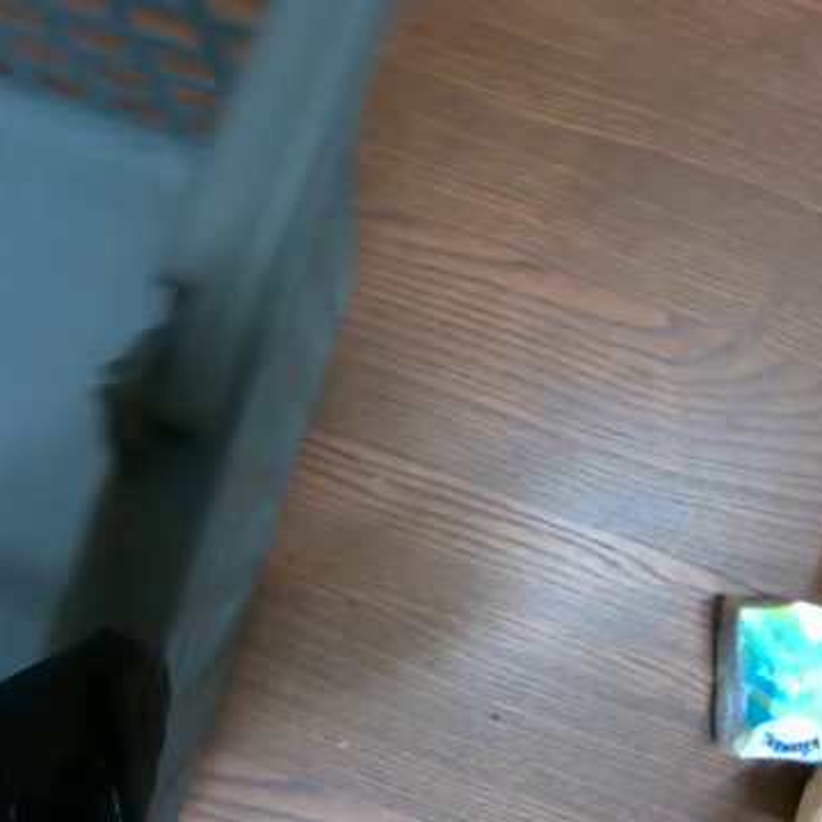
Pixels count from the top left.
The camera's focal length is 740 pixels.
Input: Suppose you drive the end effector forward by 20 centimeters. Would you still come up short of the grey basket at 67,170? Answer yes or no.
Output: Yes.
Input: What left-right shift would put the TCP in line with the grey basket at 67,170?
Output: 21.2 centimeters to the left.
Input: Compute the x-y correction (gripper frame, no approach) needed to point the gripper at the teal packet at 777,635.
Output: 12.7 centimeters to the right, 17.7 centimeters down.
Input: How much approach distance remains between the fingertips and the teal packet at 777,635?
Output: About 19.9 centimeters.
